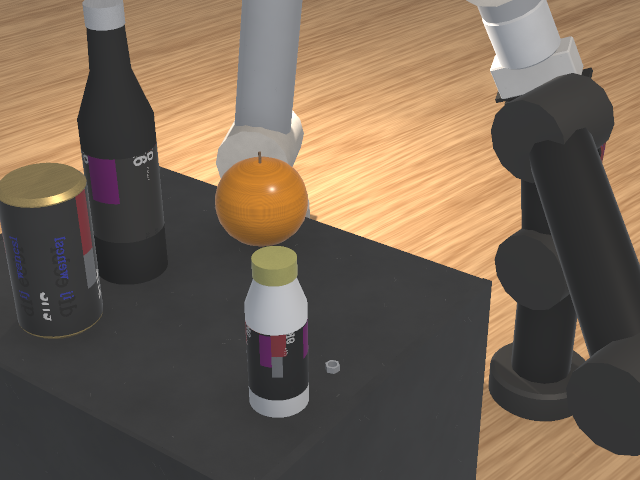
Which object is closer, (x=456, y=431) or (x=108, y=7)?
(x=108, y=7)

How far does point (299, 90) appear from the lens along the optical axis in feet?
6.192

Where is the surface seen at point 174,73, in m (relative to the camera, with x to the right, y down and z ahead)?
(-0.260, -0.297, 1.960)

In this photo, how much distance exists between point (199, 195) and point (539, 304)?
343 mm

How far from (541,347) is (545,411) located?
0.221 ft

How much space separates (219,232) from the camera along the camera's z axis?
3.220 feet

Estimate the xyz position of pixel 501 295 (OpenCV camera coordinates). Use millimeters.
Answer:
(220, 67, 1329)

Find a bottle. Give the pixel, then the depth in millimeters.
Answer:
(120,154), 848 millimeters

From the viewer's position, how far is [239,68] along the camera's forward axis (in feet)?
4.446

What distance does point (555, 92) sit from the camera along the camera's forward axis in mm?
995

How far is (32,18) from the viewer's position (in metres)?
2.225

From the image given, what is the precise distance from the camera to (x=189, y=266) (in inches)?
36.69

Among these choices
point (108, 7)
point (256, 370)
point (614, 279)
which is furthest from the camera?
point (614, 279)

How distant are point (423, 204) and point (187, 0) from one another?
1002 millimetres

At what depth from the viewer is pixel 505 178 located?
1595 millimetres

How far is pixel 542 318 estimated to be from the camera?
1085 mm

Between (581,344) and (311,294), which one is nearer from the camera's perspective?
(311,294)

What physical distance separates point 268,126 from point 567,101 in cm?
48.0
